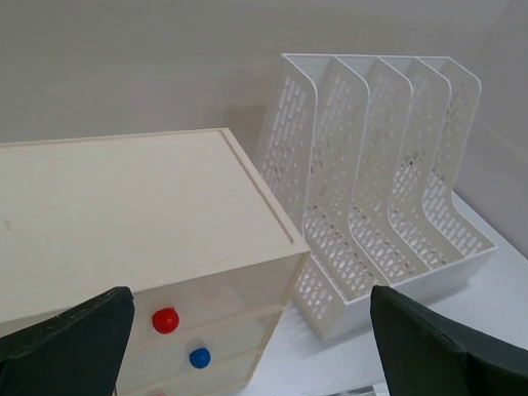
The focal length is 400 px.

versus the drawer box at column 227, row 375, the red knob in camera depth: closer
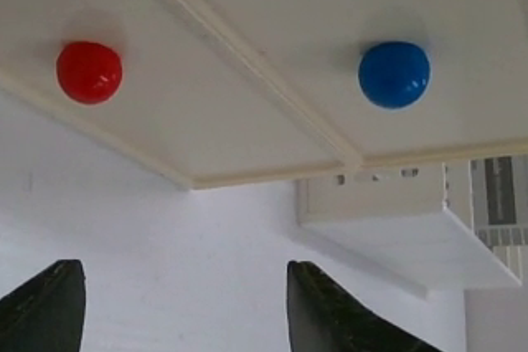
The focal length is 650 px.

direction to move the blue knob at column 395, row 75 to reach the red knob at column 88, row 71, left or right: left
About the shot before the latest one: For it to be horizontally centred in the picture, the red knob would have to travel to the right.
